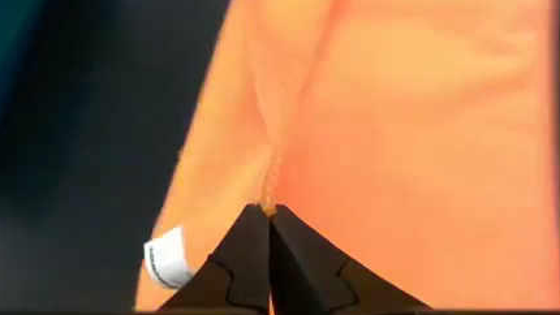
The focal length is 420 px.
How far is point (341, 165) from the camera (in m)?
0.22
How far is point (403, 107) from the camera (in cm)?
22.0
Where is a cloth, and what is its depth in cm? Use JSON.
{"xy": [374, 119], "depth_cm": 22.2}
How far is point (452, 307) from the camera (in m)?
0.19
